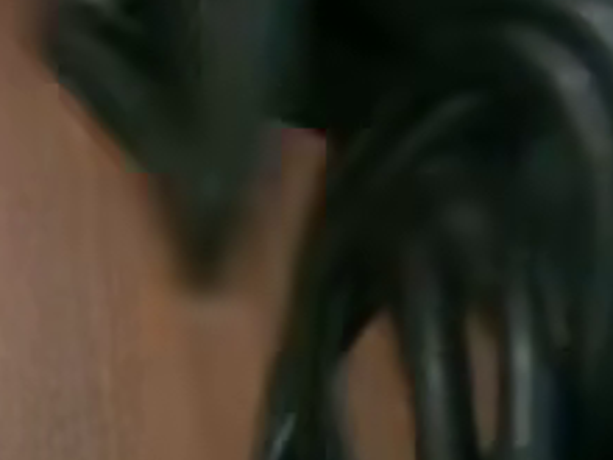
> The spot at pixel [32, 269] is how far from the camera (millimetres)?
599 millimetres
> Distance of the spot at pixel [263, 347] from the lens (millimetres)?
600 millimetres
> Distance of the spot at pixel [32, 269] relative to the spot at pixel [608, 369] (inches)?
22.0 inches
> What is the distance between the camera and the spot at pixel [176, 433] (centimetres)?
54.1 centimetres
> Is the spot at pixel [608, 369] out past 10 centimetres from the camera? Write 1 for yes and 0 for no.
0
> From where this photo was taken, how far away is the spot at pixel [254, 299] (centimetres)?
62.7 centimetres
